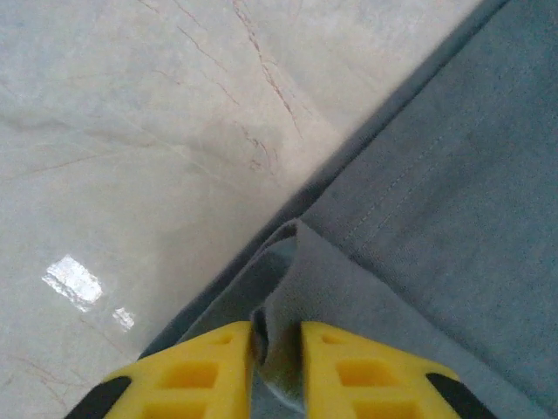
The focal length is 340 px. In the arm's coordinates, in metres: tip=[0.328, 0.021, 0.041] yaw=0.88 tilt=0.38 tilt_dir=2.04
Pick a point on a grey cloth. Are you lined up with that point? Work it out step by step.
Grey cloth: pixel (425, 255)
Going straight down, the gripper lands at: (276, 340)
Error right in the image ≈ 0.056 m
Error up in the image ≈ 0.016 m
Image right, in the arm's axes = (cos(yaw), sin(yaw)) = (cos(0.88), sin(0.88)) = (0.637, 0.771)
Image up, in the arm's axes = (-sin(yaw), cos(yaw)) = (-0.771, 0.637)
Move = error right × image right + error up × image up = 0.056 × (0.637, 0.771) + 0.016 × (-0.771, 0.637) = (0.023, 0.053) m
Target = tip + move = (0.328, 0.021) + (0.023, 0.053) = (0.351, 0.074) m
Distance to move = √(0.023² + 0.053²) = 0.058 m
Lined up (within 0.02 m)? 0.058 ≥ 0.02, so no
